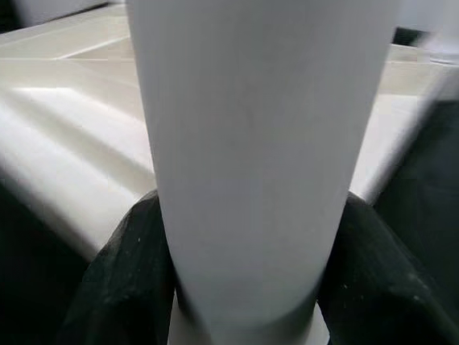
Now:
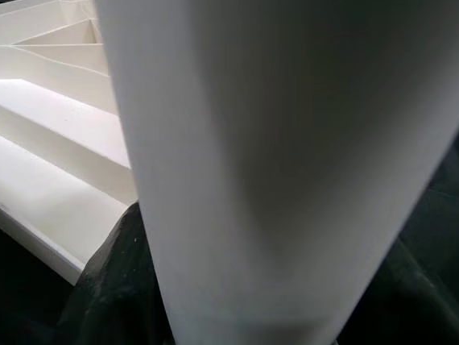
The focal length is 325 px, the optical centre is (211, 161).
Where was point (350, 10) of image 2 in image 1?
out of view
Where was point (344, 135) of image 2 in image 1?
out of view
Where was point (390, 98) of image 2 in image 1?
out of view
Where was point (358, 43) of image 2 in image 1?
out of view
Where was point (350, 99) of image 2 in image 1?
out of view
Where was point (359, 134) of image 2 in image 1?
out of view
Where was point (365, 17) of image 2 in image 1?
out of view
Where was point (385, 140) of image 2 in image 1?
out of view
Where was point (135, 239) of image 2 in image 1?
on the gripper
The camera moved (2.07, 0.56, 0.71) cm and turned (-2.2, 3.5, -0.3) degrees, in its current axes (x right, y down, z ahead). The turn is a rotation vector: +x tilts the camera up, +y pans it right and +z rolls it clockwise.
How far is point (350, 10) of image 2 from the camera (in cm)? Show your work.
In image 1: out of view, so can't triangulate
Depth ≈ 4.5 cm
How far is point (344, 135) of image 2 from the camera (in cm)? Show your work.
In image 1: out of view, so can't triangulate
Depth ≈ 5.2 cm
